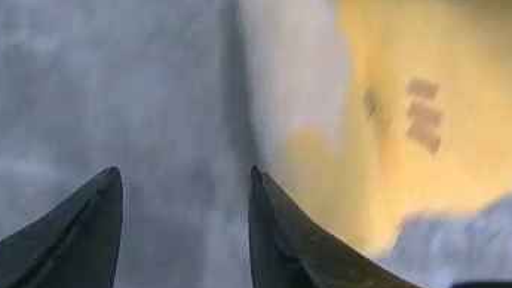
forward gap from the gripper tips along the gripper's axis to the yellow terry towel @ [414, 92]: 3.0 cm
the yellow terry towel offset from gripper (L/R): right by 6.6 cm
